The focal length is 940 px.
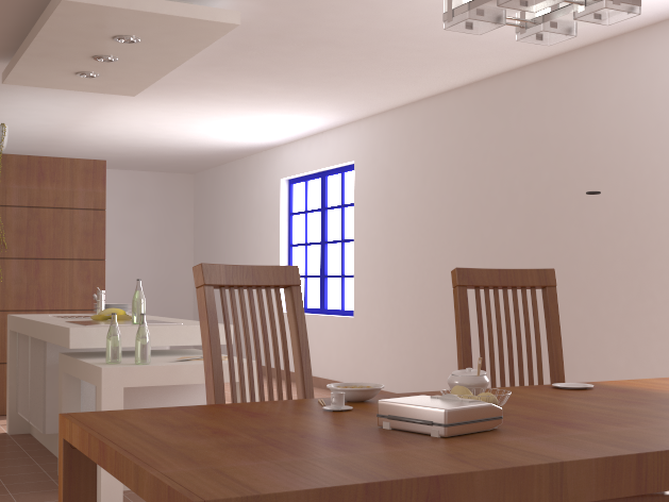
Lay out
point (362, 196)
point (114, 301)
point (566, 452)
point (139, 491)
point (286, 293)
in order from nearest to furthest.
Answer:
point (139, 491) < point (566, 452) < point (286, 293) < point (362, 196) < point (114, 301)

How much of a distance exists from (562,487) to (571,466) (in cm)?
4

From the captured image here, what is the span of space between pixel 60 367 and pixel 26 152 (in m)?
6.49

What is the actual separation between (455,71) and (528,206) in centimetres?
109

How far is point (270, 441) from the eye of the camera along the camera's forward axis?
1.62 m

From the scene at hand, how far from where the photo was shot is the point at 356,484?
1275mm

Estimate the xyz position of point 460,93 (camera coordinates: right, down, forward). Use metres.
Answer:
(0.95, -1.19, 7.12)

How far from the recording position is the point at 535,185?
6281 mm

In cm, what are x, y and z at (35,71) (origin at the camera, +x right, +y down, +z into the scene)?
(-190, -114, 611)

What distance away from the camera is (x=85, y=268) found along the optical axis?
7547 mm

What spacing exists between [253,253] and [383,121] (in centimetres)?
322

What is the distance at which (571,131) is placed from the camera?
5.96 m

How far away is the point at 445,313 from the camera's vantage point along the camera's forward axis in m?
7.24

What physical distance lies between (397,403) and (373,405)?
0.37 m

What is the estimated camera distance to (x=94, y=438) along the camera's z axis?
1677mm

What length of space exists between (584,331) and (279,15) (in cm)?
265

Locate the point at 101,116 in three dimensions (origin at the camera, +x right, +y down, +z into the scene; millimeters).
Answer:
(-2070, -1195, 8498)

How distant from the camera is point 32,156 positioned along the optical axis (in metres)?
7.40

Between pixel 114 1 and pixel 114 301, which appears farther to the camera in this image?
pixel 114 301

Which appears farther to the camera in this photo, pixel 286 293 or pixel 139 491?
pixel 286 293

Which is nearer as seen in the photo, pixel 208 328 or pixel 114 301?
pixel 208 328

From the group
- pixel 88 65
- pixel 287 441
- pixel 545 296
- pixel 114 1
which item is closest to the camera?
pixel 287 441

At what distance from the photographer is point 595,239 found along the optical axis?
5.75m
